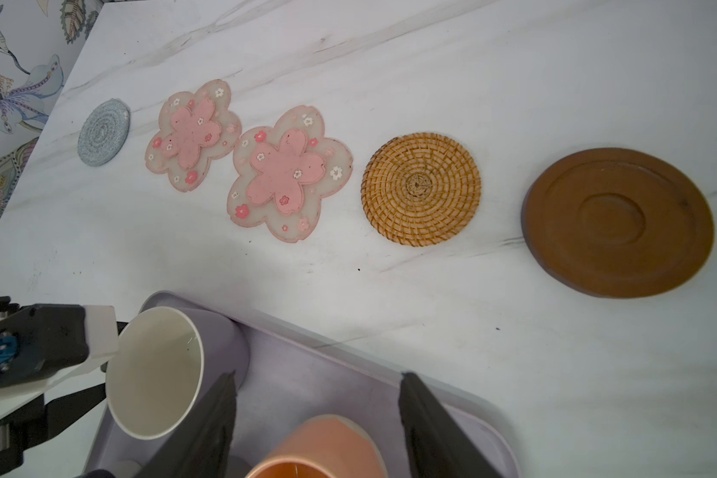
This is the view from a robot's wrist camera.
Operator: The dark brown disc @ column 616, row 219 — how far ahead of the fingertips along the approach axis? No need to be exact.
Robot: ~14 centimetres
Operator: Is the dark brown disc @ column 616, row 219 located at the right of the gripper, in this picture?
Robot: yes
